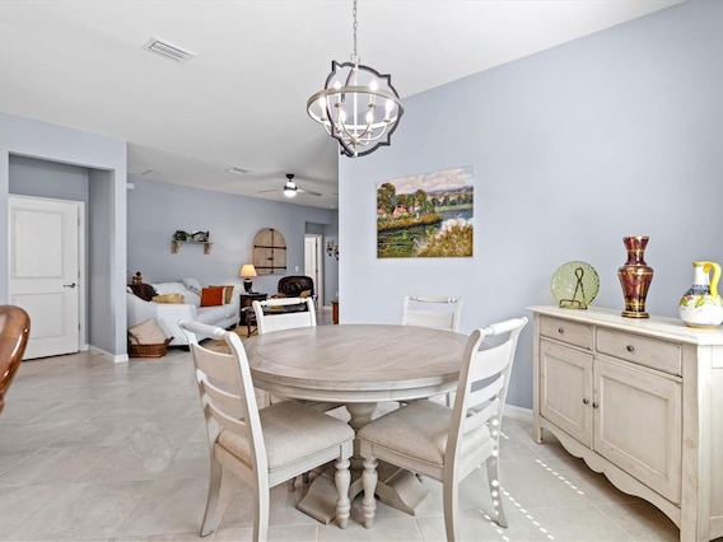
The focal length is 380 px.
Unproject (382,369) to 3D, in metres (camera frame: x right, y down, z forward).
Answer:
(0.08, 0.38, 1.46)

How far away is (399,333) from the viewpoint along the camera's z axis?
2169mm

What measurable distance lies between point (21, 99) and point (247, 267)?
4583mm

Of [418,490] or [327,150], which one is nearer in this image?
[418,490]

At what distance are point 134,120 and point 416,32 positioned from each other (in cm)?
307

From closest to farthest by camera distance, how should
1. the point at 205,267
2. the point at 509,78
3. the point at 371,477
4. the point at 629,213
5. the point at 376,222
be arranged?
the point at 371,477 < the point at 629,213 < the point at 509,78 < the point at 376,222 < the point at 205,267

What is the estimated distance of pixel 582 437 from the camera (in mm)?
1983

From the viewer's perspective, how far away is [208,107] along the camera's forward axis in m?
3.62

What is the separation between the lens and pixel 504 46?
2.58m

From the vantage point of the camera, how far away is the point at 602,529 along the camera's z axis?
1595 millimetres

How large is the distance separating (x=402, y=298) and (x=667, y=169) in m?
2.04

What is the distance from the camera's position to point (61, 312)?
15.6 ft

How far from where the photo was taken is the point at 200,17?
2.28 m

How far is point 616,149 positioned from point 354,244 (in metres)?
2.24

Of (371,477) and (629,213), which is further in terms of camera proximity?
(629,213)

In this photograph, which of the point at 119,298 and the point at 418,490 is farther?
the point at 119,298

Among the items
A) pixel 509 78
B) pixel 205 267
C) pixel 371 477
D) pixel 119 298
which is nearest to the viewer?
pixel 371 477

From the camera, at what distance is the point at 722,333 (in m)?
1.44

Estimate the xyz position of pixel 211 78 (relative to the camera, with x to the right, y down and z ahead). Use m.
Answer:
(-1.18, -1.52, 3.04)

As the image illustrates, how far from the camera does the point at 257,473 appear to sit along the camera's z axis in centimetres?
128

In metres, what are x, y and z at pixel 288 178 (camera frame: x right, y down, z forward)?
(-1.20, -1.51, 6.28)

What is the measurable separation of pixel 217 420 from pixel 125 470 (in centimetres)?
111

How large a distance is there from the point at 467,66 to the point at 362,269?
74.9 inches
